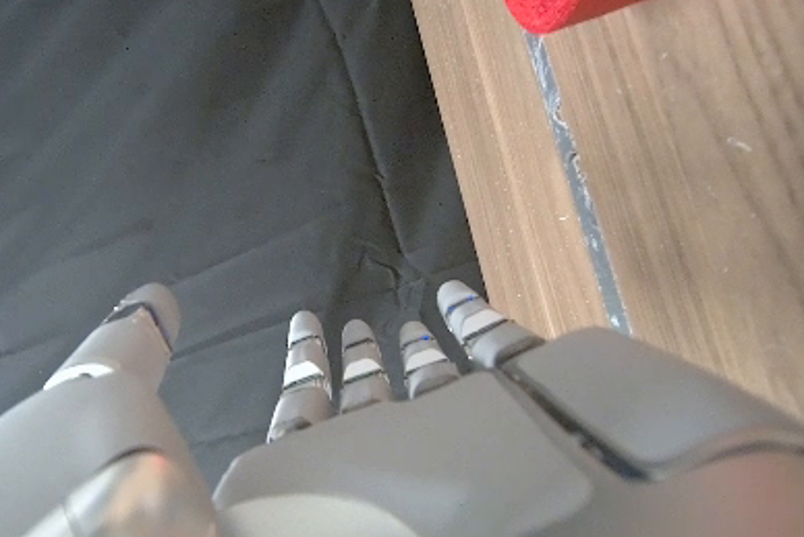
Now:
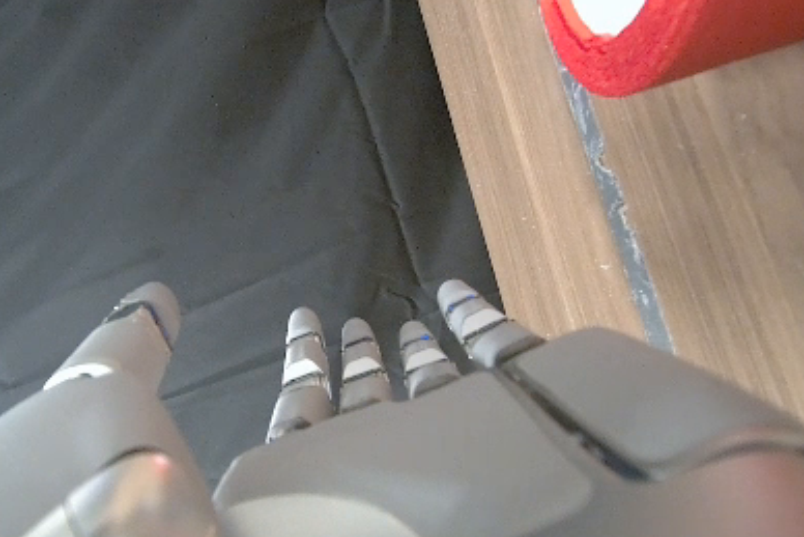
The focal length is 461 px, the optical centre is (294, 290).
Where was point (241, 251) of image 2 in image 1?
[230, 222]
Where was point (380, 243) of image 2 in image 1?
[364, 214]
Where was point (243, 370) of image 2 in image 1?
[231, 337]
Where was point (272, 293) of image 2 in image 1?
[260, 262]
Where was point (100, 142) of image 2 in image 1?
[92, 114]
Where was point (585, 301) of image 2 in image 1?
[548, 256]
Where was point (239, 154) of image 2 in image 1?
[228, 127]
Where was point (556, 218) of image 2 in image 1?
[523, 178]
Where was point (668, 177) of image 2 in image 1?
[610, 121]
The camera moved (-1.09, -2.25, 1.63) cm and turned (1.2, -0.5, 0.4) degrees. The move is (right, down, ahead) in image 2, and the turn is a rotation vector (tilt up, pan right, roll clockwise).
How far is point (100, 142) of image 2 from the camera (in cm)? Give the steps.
Same point in image 1: (92, 114)
Lens distortion: small, but non-square pixels can throw off triangulation
Depth by eye ≈ 65.2 cm
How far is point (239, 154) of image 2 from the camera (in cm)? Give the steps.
Same point in image 1: (228, 127)
Lens distortion: small, but non-square pixels can throw off triangulation
Depth by eye ≈ 59.4 cm
